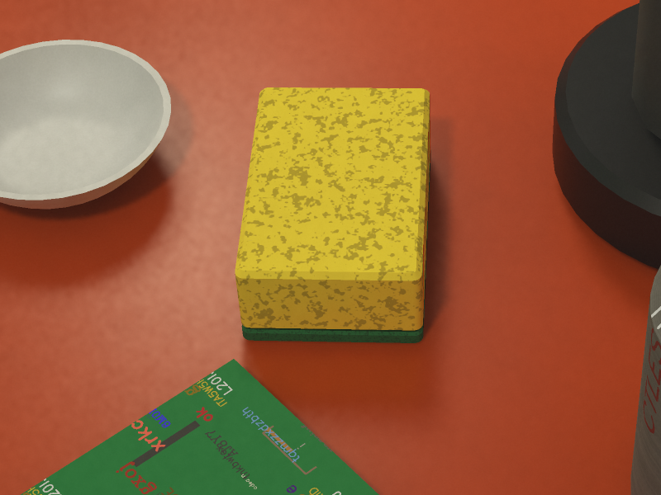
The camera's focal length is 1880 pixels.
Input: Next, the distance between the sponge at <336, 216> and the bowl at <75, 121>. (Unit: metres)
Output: 0.145 m
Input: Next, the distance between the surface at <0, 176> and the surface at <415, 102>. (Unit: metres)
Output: 0.168 m
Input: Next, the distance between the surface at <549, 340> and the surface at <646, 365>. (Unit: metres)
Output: 0.108 m
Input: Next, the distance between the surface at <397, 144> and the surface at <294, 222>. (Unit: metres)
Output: 0.054 m
